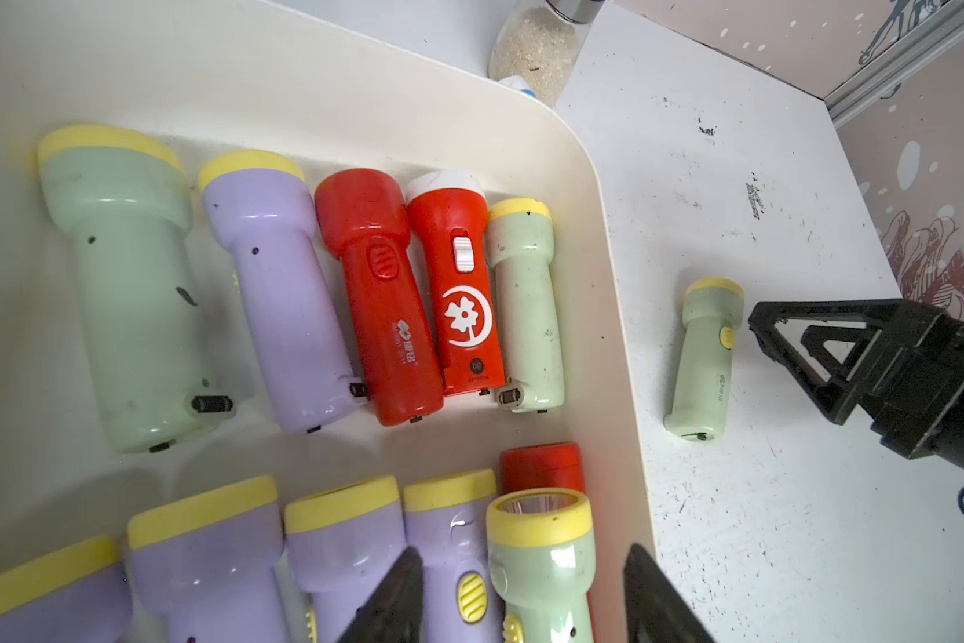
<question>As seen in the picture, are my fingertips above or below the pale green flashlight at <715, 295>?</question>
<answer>below</answer>
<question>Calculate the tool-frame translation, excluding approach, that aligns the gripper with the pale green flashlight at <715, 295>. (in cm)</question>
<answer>15.3 cm right / 2.2 cm down</answer>
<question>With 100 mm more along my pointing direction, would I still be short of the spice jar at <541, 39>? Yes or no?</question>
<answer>yes</answer>
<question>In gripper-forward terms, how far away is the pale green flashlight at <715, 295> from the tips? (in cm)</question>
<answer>22.7 cm</answer>
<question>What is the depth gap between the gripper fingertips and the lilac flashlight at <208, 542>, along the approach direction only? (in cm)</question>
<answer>2.8 cm</answer>
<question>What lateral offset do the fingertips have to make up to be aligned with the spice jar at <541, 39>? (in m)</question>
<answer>0.014 m right</answer>
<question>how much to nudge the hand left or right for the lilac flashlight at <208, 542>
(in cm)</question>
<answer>10.7 cm left</answer>
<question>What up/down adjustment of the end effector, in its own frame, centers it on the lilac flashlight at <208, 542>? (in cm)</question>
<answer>3.0 cm down</answer>
